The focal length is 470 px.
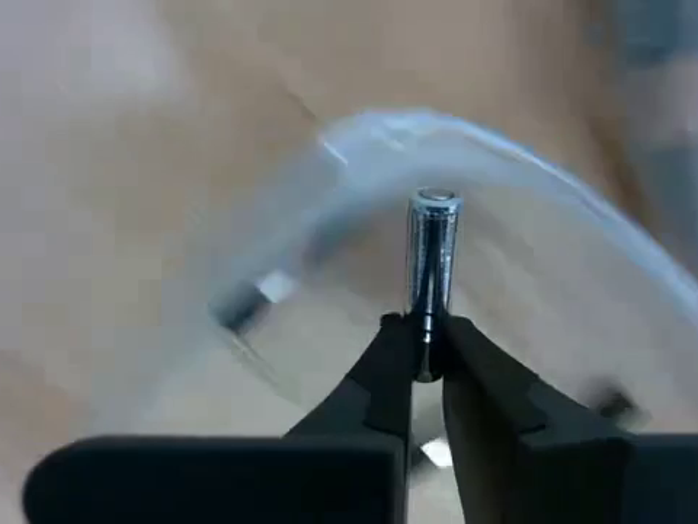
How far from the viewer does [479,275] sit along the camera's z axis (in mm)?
126

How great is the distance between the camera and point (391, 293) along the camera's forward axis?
125 millimetres

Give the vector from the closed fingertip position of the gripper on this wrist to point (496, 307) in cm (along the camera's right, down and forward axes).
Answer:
(2.2, -0.6, 2.4)

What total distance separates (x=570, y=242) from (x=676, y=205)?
3.0 cm

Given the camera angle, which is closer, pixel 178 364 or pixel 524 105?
pixel 524 105

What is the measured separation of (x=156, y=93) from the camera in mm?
98

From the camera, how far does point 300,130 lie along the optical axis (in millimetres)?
104

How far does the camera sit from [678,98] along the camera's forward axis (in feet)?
0.328

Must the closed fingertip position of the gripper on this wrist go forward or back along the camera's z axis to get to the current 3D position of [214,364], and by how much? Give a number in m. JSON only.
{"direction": "forward", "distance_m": 0.021}

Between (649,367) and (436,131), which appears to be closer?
(436,131)

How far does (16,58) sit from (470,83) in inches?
3.50

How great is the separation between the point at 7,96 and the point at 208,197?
40 mm

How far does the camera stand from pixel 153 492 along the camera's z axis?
37 millimetres

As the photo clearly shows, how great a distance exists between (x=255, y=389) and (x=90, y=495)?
98 millimetres

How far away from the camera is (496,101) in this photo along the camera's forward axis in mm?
104

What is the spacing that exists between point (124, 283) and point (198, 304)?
0.057 feet

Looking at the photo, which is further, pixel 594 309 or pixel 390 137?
pixel 594 309

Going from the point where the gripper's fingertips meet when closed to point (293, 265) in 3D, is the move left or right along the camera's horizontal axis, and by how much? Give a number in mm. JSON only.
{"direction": "left", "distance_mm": 34}

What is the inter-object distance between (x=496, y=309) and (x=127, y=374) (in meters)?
0.101

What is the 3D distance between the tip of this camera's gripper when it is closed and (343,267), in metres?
0.030

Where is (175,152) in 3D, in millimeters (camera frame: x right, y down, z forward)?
(-37, -23, 104)

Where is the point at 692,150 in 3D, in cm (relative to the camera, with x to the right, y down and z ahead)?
(8.5, -2.7, 10.8)

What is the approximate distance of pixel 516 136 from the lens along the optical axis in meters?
0.109

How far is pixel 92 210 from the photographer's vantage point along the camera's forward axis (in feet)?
0.353

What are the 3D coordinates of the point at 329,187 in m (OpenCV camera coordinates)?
(-0.004, -0.017, 0.110)

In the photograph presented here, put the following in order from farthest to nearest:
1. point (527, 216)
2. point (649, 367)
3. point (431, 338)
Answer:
point (649, 367), point (527, 216), point (431, 338)

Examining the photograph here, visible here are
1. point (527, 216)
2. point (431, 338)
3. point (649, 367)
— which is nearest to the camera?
point (431, 338)
